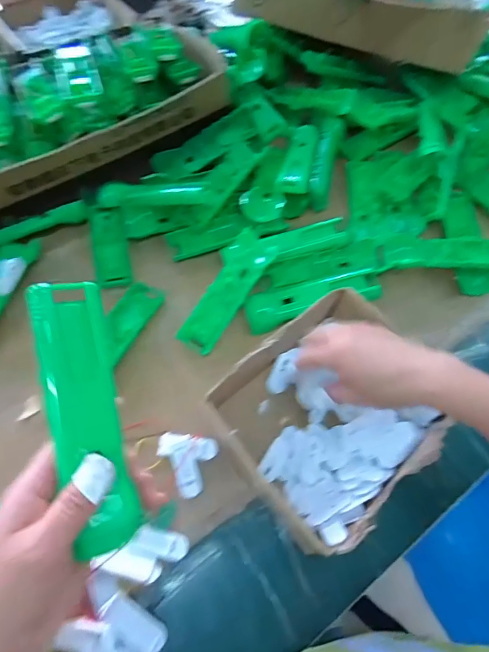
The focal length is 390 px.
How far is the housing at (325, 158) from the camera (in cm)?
58.6
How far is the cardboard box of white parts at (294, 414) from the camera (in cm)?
40.0
